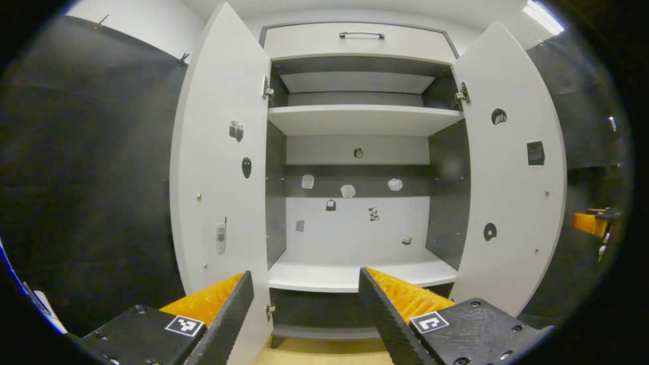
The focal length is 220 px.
From the camera's point of view, is the spot at pixel (436, 317) more than 20 cm away?
No
Tell me the distance between the camera and the drawer near (358, 40). [centimeters] Reply in plain English.
The z-distance from the camera to the drawer near (358, 40) is 39.2 cm.
Which of the cabinet near (348, 119) and the spot at pixel (243, 235) is at the front, depth-wise? Reply in plain English.
Of the spot at pixel (243, 235) and the cabinet near (348, 119), the one nearer the lens is the spot at pixel (243, 235).
Please identify which of the spot at pixel (444, 204) and the spot at pixel (152, 183) is nearest the camera. Reply in plain English.
Comparing how far the spot at pixel (444, 204) and the spot at pixel (152, 183) are from the camera, the nearer is the spot at pixel (444, 204).
